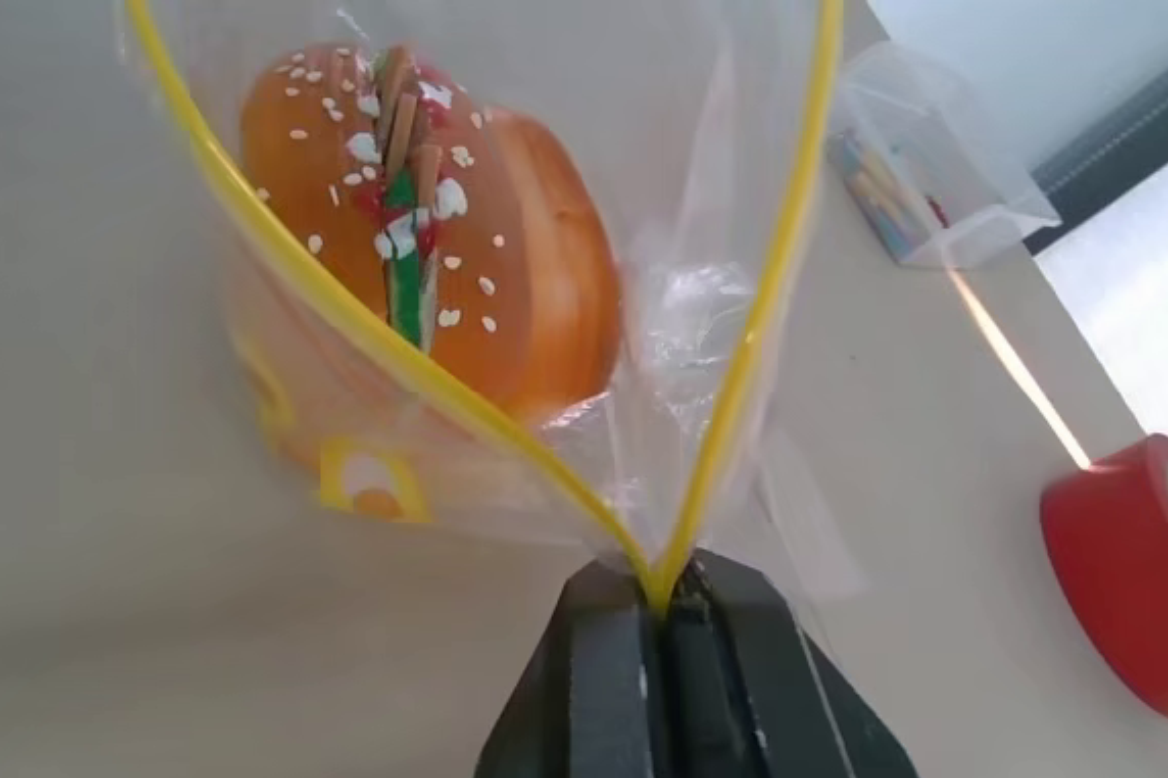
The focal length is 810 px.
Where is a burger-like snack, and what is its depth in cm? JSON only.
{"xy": [444, 205], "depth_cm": 13.0}
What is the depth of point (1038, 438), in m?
0.413
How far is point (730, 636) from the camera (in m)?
0.071
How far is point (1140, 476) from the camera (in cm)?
33.9
